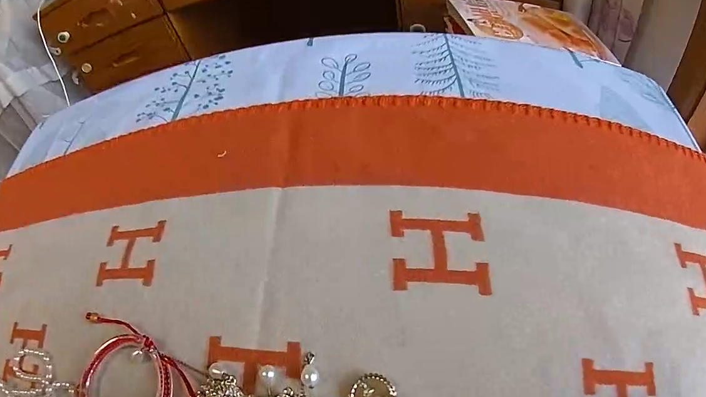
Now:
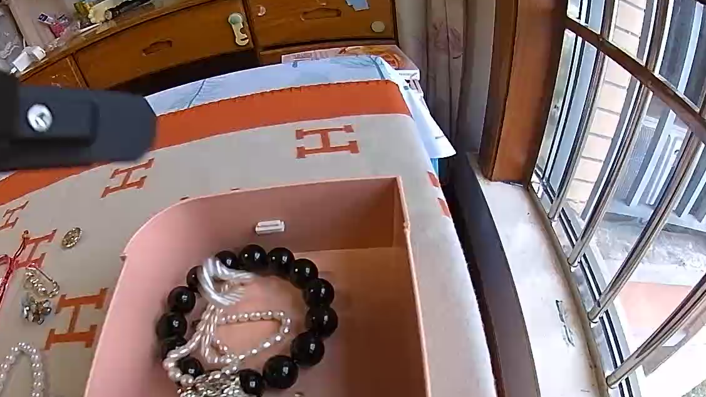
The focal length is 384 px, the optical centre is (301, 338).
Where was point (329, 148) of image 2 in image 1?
out of view
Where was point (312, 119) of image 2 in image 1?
[673, 221]
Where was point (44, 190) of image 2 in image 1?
[197, 205]
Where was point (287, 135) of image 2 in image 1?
[668, 251]
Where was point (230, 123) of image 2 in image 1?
[577, 178]
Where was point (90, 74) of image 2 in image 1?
out of view
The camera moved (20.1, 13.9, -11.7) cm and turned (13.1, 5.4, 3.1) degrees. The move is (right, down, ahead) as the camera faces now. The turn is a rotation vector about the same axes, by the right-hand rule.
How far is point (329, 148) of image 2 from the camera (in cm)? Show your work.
Match in image 1: out of view, so can't triangulate
Depth ≈ 26.1 cm
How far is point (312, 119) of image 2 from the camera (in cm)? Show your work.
Match in image 1: (673, 221)
Lens distortion: too large to triangulate
Depth ≈ 28.7 cm
